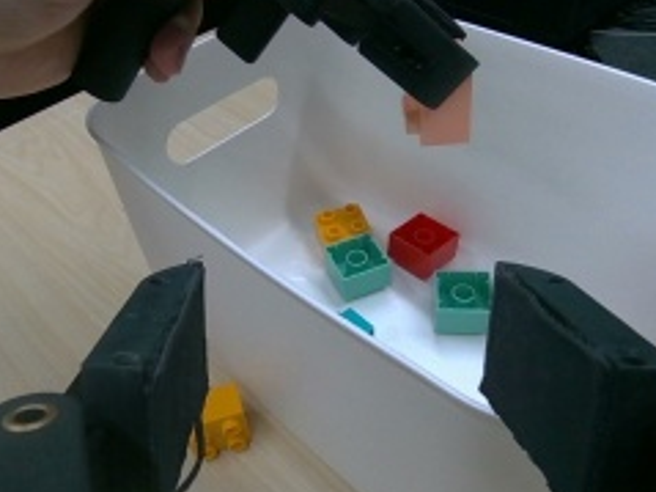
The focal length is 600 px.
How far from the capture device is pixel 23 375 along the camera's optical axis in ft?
1.140

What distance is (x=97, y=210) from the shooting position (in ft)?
1.489

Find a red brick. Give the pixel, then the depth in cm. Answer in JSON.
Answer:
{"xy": [424, 243], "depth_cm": 37.1}

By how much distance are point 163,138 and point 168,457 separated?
0.270 metres

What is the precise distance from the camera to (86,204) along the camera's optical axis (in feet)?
1.509

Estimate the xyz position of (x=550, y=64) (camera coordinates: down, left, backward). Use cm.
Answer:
(-8.6, -10.5, -29.0)

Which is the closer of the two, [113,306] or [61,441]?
[61,441]

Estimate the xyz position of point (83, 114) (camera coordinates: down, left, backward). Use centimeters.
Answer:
(-12.5, 23.2, -55.7)

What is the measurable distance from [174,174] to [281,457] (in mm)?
166

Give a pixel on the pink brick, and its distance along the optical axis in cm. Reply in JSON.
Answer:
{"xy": [443, 114], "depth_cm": 23.8}

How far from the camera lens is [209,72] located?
326mm

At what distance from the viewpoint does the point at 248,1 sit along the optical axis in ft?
0.694

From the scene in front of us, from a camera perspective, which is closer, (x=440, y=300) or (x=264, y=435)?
(x=264, y=435)

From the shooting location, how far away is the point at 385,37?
210mm

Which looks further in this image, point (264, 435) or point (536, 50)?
point (264, 435)

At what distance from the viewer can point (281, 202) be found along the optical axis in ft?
1.360

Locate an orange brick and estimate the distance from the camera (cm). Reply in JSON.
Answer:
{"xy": [341, 224], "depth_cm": 39.0}

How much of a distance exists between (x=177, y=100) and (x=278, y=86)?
0.245ft

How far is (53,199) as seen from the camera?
467 millimetres

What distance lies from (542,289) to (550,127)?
0.240 meters
